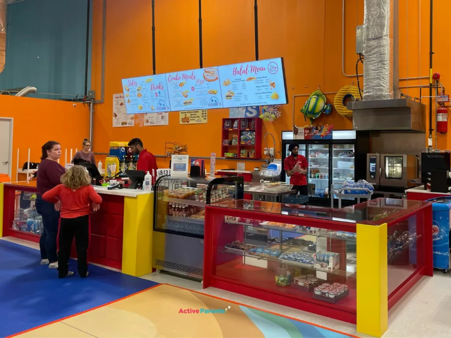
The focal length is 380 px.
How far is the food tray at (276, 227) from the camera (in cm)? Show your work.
Endpoints: (259, 224), (295, 228)
Physical size ~ 34.9 cm
Apparent size = sqrt((295 - 259)**2 + (228 - 224)**2) = 36 px
Depth = focal length * physical size / apparent size = 380 * 34.9 / 36 = 368.4 cm
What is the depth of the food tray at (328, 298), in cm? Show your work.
Endpoints: (312, 297), (348, 294)
Physical size ~ 31.6 cm
Apparent size = sqrt((348 - 312)**2 + (297 - 294)**2) = 36 px
Depth = focal length * physical size / apparent size = 380 * 31.6 / 36 = 333.6 cm
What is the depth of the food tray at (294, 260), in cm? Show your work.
Endpoints: (278, 256), (313, 261)
Physical size ~ 32.9 cm
Apparent size = sqrt((313 - 278)**2 + (261 - 256)**2) = 35 px
Depth = focal length * physical size / apparent size = 380 * 32.9 / 35 = 357.2 cm
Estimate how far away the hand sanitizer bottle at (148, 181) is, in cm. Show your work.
Endpoints: (147, 171), (147, 191)
Physical size ~ 23.9 cm
Apparent size = 191 - 171 = 20 px
Depth = focal length * physical size / apparent size = 380 * 23.9 / 20 = 454.1 cm
